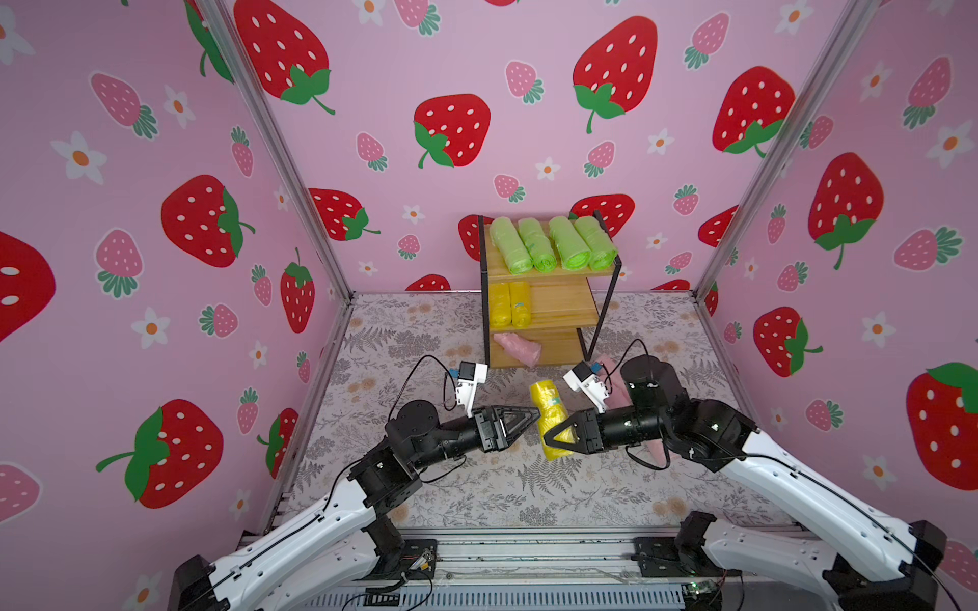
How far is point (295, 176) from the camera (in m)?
0.926
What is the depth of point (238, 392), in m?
0.780
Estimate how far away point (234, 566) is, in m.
0.431
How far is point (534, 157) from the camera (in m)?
0.931
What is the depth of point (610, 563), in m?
0.756
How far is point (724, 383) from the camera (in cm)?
101.8
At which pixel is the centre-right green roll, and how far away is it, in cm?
(601, 251), 77.2 cm
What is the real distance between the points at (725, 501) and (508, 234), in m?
0.764
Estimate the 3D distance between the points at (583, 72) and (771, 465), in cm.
80.6
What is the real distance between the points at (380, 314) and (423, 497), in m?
0.588
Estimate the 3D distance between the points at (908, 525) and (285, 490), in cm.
107.6
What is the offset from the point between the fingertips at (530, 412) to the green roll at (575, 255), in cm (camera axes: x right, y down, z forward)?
10.7, -29.8, 14.9
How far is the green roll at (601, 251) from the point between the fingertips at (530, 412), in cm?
37.0
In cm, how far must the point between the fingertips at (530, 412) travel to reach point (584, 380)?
10.7
